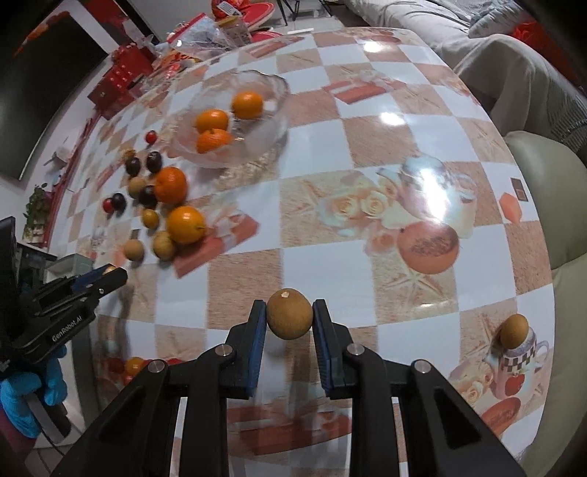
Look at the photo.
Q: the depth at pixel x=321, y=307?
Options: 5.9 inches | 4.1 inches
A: 4.1 inches
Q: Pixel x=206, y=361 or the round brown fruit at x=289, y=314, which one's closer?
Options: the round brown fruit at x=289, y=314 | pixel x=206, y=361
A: pixel x=206, y=361
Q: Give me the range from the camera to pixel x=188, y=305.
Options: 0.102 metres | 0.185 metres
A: 0.185 metres
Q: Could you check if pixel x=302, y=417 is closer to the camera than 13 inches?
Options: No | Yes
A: Yes
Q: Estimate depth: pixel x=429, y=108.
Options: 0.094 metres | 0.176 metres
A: 0.176 metres
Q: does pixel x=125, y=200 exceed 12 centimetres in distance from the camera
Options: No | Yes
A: Yes
